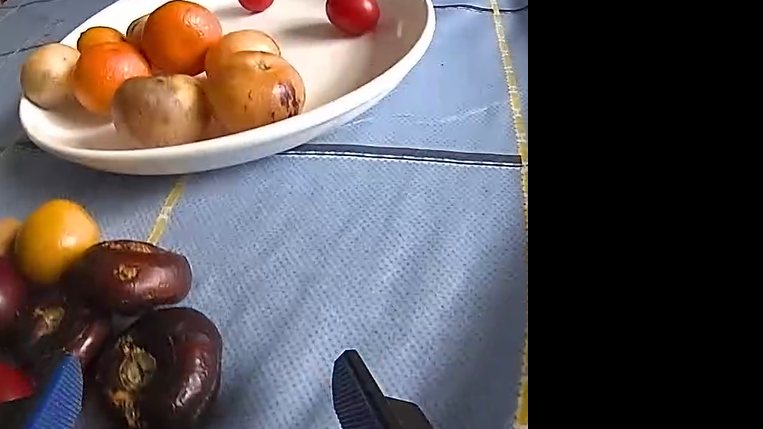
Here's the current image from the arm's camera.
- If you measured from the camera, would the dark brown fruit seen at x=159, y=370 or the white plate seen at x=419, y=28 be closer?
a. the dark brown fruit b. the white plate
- a.
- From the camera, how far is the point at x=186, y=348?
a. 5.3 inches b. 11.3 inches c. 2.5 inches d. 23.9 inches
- a.
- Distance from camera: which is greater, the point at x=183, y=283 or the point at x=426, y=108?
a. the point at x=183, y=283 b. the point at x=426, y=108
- b.
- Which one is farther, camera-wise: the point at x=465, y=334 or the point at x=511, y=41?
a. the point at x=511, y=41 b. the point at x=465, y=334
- a.
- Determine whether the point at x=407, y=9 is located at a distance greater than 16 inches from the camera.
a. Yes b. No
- b.
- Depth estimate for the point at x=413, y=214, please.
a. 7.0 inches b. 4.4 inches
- a.
